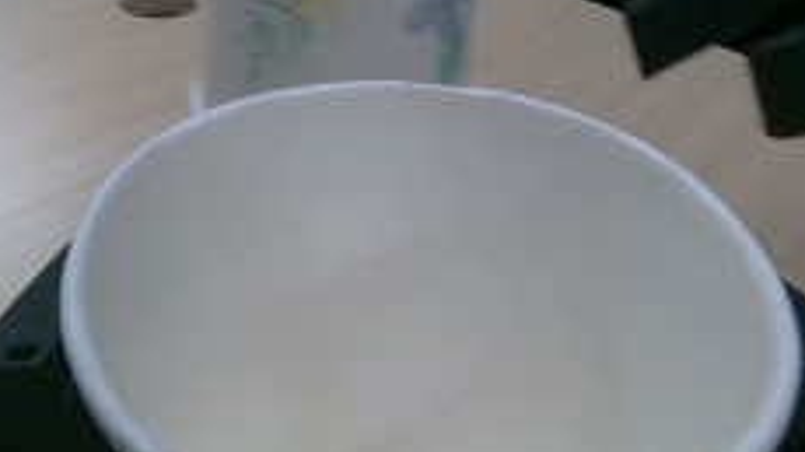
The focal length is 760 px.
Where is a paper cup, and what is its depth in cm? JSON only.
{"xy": [432, 320], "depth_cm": 10.3}
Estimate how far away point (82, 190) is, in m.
0.326
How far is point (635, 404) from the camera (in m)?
0.083
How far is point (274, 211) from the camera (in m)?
0.094
